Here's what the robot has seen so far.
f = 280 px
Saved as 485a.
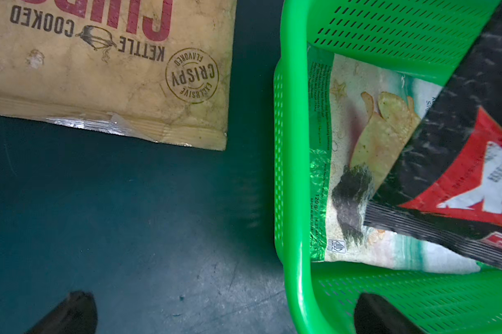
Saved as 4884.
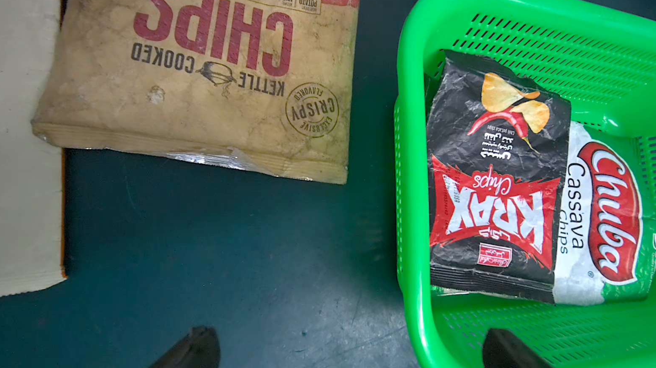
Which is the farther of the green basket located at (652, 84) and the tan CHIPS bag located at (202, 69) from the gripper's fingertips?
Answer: green basket
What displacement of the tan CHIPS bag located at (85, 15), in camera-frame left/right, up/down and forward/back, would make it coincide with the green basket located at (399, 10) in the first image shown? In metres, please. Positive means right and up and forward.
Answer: (0.241, 0.009, 0.011)
